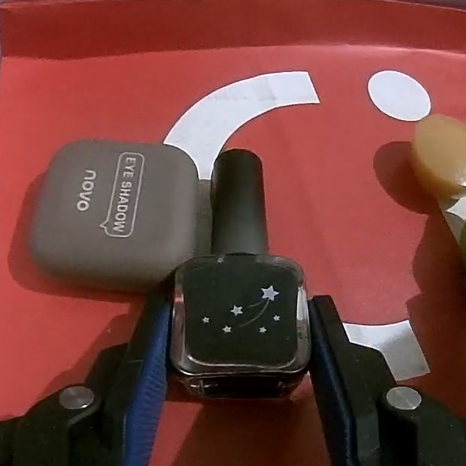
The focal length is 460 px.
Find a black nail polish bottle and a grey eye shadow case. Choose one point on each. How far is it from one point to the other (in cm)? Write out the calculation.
Black nail polish bottle: pixel (239, 334), depth ≈ 10.6 cm
Grey eye shadow case: pixel (113, 218), depth ≈ 12.7 cm
Offset across the image ≈ 4.4 cm
Depth offset = 12.7 − 10.6 = 2.1 cm
Total distance = √(offset across the image² + depth offset²) = √(4.4² + 2.1²) = 4.9 cm
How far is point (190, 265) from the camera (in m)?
0.119
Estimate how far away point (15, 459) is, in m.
0.058
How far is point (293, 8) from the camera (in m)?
0.198
